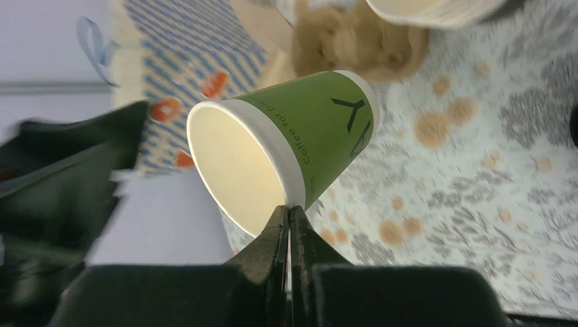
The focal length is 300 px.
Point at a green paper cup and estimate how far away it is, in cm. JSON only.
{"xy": [277, 137], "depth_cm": 13.7}
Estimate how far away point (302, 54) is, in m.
0.463
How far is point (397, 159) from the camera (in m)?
0.424
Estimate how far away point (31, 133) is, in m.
0.250
